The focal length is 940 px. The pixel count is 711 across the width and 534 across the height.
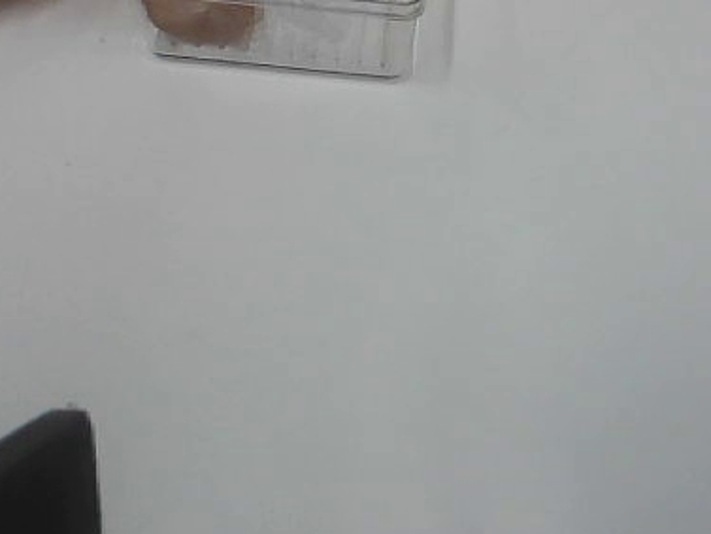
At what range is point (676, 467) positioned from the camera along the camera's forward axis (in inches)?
13.55

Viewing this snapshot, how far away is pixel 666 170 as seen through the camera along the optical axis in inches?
16.48

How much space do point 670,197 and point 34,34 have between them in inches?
11.89

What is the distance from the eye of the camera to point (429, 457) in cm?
34.6

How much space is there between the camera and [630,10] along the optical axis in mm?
474

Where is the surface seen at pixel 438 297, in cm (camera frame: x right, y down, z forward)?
(3.4, 1.2, 38.2)

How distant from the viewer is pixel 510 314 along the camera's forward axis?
378 mm

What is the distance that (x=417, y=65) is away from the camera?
1.477 feet

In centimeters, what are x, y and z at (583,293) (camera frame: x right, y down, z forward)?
(9.4, 1.1, 38.3)

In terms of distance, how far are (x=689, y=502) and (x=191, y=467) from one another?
17.9 centimetres

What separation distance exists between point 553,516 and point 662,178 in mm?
167

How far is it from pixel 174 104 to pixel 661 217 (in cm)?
22.3

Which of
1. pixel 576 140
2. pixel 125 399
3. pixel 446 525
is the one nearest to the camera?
pixel 446 525

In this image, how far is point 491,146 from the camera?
0.424 m

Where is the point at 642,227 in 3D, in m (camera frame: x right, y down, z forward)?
(0.125, -0.017, 0.401)

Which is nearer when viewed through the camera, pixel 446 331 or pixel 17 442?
pixel 17 442

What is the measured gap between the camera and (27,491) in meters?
0.104

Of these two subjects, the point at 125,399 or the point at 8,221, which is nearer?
the point at 125,399

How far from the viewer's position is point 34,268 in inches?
15.27

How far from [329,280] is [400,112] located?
3.79 inches

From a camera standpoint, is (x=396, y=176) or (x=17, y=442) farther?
(x=396, y=176)

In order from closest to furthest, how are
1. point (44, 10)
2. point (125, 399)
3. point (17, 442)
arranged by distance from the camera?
point (17, 442) < point (125, 399) < point (44, 10)

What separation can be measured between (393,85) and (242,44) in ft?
0.234
